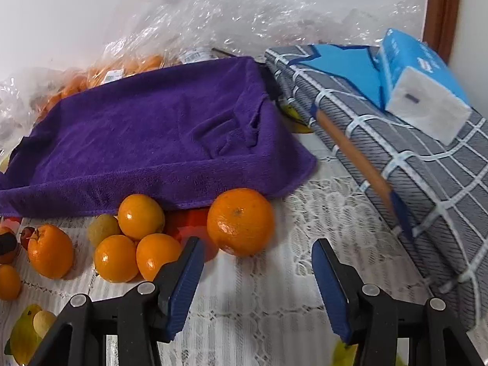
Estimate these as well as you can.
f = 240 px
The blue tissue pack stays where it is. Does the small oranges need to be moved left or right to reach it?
Right
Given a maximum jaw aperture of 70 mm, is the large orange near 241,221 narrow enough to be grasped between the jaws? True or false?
True
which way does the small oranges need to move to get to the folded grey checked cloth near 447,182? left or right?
Right
